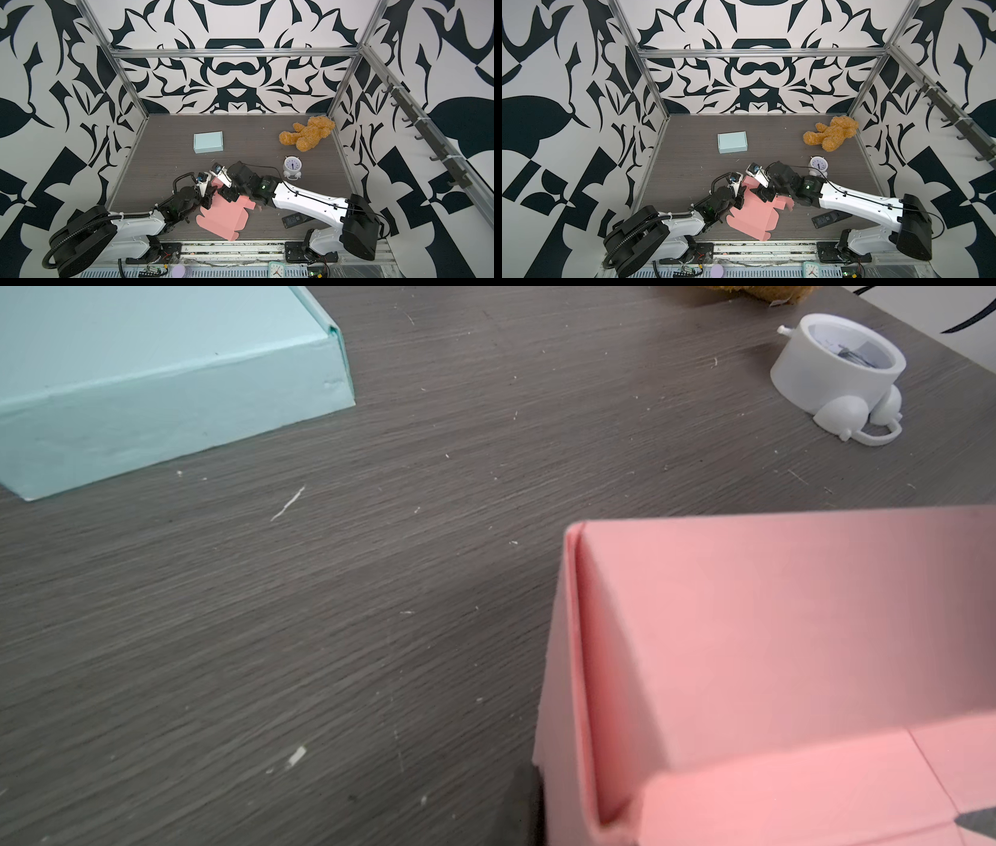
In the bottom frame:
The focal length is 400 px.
Operator: Identify whether the box near column 838, row 653 is left or right of the gripper in the image. Tell me briefly.
Robot: Right for the box near column 838, row 653.
Operator: Up or down, going by the wrist camera, to point the end effector at the box near column 838, row 653? Tell me briefly.
Robot: The gripper should go up.
